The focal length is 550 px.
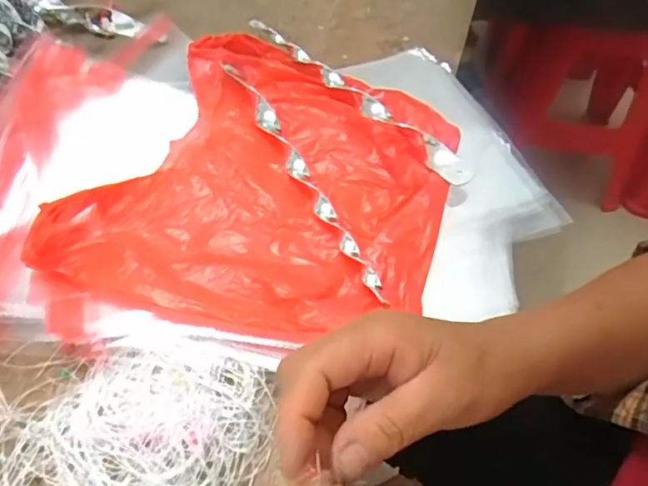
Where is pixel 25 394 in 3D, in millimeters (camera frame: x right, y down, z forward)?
(-197, 100, 362)

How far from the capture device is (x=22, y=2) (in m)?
0.541

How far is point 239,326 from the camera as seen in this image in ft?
1.204

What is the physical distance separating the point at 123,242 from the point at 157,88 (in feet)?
0.612

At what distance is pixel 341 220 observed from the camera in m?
0.433

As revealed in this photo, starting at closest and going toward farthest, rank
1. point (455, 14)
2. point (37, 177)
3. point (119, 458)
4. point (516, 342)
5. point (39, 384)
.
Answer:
point (516, 342), point (119, 458), point (39, 384), point (37, 177), point (455, 14)

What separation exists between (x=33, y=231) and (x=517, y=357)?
0.334m

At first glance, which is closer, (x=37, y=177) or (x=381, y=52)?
(x=37, y=177)

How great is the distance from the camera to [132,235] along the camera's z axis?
0.412m

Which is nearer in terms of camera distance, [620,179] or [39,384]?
[39,384]

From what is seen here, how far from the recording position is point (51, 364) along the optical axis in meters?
0.374

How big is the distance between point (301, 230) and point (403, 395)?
21.2 cm

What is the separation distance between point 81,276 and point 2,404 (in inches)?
3.76

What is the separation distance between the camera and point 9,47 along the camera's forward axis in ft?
1.748

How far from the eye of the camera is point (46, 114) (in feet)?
1.565

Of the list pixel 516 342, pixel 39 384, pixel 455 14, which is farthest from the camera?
pixel 455 14

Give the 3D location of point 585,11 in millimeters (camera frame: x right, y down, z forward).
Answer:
(514, -457, 1085)

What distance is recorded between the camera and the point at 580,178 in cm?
137.7

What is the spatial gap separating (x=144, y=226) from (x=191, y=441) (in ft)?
0.550

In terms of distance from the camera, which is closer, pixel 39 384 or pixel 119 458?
pixel 119 458

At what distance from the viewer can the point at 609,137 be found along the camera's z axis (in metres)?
1.281

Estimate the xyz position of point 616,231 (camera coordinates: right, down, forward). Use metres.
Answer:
(0.785, -0.030, 1.477)

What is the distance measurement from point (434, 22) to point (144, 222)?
0.406 metres
